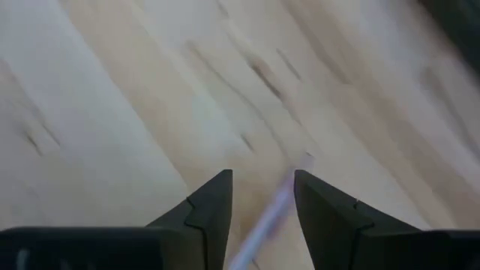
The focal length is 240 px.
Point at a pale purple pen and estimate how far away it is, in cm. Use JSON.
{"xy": [277, 209], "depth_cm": 14.8}
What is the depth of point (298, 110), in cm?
16.1
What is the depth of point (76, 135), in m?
0.14
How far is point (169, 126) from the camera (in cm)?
14.7
